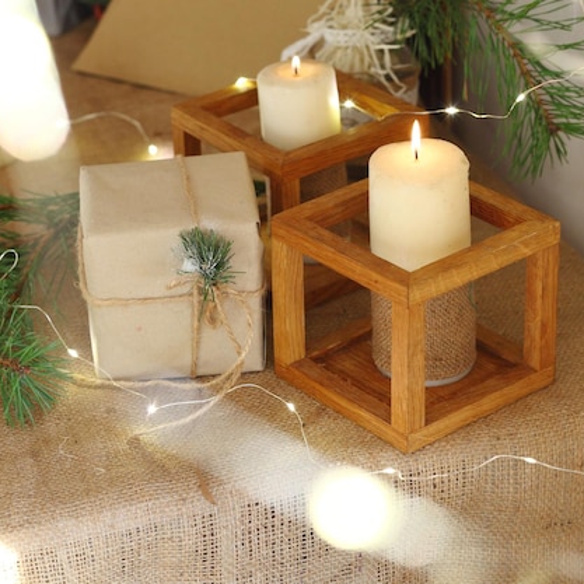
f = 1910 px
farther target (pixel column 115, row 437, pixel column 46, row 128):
pixel column 46, row 128
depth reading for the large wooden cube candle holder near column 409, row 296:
1.14 m
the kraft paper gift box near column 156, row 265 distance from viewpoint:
1.22 m
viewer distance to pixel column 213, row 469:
1.20 m
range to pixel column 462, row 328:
1.23 m
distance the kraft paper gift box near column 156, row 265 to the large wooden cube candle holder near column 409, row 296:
0.18 m
